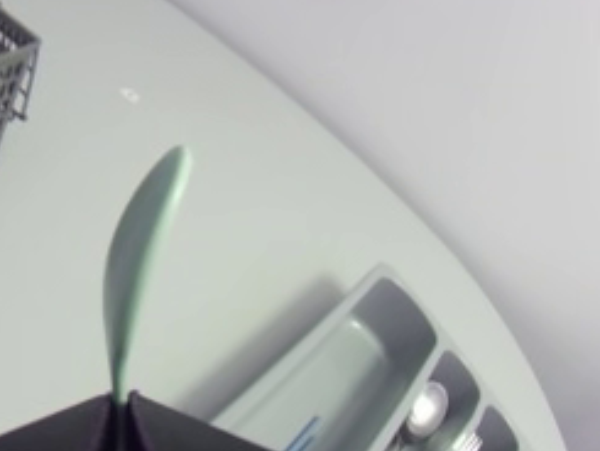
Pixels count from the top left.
What distance is the spot at (x=50, y=410) from the camera at, in cm? Return JSON.
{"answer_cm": 27.7}
What is the distance between the camera and the spot at (x=542, y=25), in cm? Return JSON.
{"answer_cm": 61.4}
How far does the spot at (x=542, y=25) sit from the spot at (x=569, y=118), in cm? Return JSON.
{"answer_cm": 11.6}
closest to cam between the spot at (x=569, y=118) and the spot at (x=390, y=297)? Return JSON.
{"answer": "spot at (x=390, y=297)"}
Range to the spot at (x=491, y=37), in cm? Return JSON.
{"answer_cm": 64.7}
